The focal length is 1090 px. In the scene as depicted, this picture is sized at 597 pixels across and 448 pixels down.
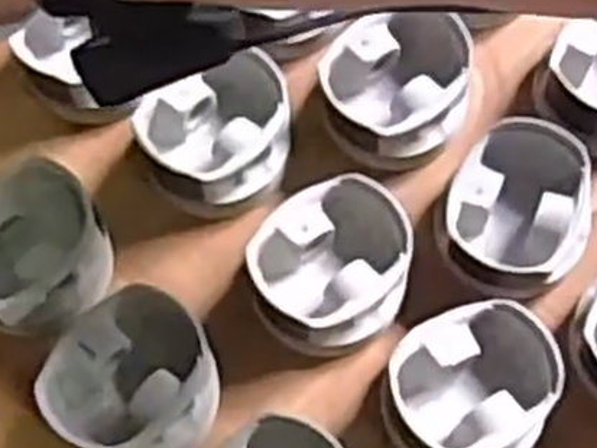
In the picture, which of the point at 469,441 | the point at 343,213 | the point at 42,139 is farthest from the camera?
the point at 42,139

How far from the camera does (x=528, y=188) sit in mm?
534

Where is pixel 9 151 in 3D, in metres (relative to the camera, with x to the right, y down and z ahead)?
(-0.152, -0.038, 0.580)

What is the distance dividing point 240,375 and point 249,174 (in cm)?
9.9

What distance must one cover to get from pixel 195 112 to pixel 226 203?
0.160 feet

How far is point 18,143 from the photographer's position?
58.3cm

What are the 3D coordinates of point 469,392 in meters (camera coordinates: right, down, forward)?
(0.079, 0.078, 0.500)

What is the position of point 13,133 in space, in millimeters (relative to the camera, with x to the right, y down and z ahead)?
(-150, -48, 583)

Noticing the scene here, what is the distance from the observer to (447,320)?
49.3 cm

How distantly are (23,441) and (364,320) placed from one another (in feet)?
0.556

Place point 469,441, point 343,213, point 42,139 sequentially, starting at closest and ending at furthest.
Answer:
point 469,441
point 343,213
point 42,139

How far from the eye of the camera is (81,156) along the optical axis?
56.9 cm

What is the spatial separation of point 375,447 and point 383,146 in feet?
0.476

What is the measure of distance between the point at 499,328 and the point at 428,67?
138mm

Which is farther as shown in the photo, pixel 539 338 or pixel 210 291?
pixel 210 291

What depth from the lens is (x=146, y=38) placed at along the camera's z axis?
0.457 meters

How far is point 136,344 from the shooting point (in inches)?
19.89

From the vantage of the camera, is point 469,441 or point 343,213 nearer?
point 469,441

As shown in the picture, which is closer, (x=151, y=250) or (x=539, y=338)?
(x=539, y=338)

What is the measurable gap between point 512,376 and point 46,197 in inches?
9.50

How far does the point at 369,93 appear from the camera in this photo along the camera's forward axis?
56.3cm

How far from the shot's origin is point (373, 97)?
562 mm

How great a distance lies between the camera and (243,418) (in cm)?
51.5
